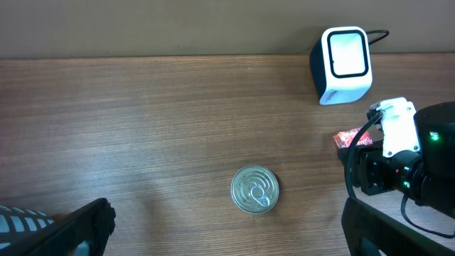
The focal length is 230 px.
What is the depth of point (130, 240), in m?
0.354
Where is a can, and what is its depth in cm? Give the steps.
Pixel: (254, 189)
Edges: (254, 165), (254, 214)
Span in pixels = 214 − 165 = 49 px
True span ≈ 7.4 cm
Depth = focal length × true span / span in pixels = 230 × 7.4 / 49 = 34.7 cm
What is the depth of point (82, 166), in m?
0.388
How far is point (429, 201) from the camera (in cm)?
25.3
